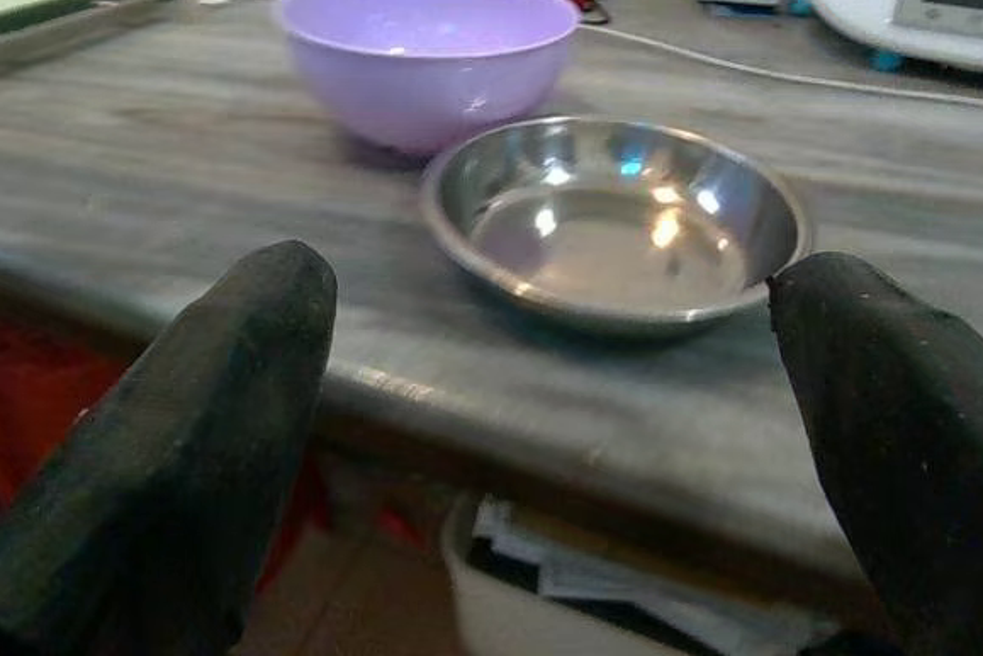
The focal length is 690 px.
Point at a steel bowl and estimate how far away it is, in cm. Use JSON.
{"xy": [617, 220], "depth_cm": 26.6}
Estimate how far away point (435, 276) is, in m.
0.248
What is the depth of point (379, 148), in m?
0.334
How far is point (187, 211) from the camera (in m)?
0.286
